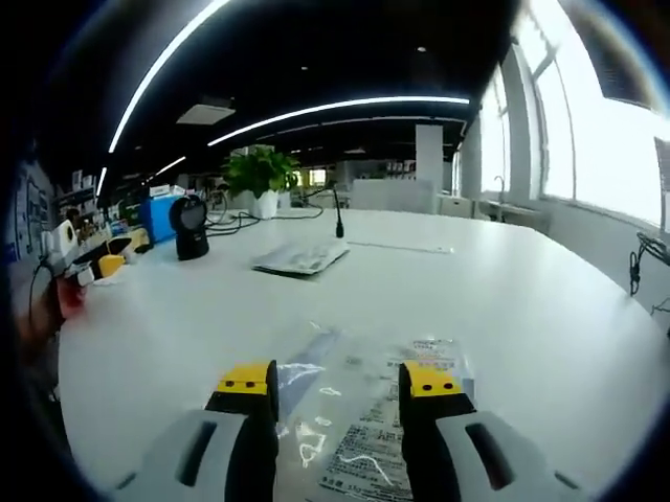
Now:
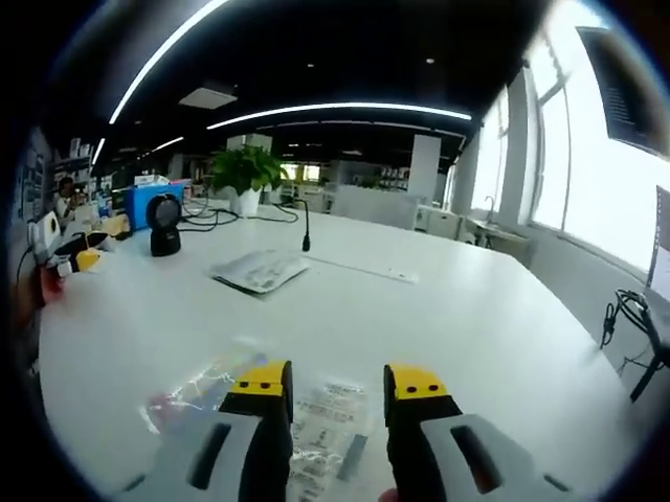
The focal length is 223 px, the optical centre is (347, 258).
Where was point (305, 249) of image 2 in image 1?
[339, 235]
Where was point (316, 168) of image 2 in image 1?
[322, 172]
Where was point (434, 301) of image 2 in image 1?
[475, 266]
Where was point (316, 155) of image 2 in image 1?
[320, 158]
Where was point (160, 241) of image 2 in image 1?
[188, 243]
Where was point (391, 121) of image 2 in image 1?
[390, 115]
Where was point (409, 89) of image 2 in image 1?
[404, 80]
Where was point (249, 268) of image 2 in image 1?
[291, 254]
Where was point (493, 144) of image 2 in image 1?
[494, 125]
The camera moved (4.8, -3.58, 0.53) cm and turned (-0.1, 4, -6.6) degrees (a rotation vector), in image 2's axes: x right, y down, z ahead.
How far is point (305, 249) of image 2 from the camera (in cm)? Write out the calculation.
Same point in image 1: (339, 235)
Lens distortion: small
Corrected for the turn = (339, 235) rotated by (0.1, -4, 6.6) degrees = (326, 233)
Shift in x = 326 - 305 = 21 px
Pixels from centre = 326 - 347 = -21 px
Depth = (focal length × move right - pixels from centre × move ahead) / shift = (223 × 4.8 - (-21) × 0.53) / 21 = (1070.4 - (-11.13)) / 21 = 1081.53 / 21 = 51.5 cm
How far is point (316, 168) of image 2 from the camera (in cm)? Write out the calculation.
Same point in image 1: (322, 172)
Lens distortion: small
Corrected for the turn = (322, 172) rotated by (0.1, -4, 6.6) degrees = (316, 168)
Shift in x = 316 - 316 = 0 px, too small to triangulate
Depth ≈ 524.7 cm
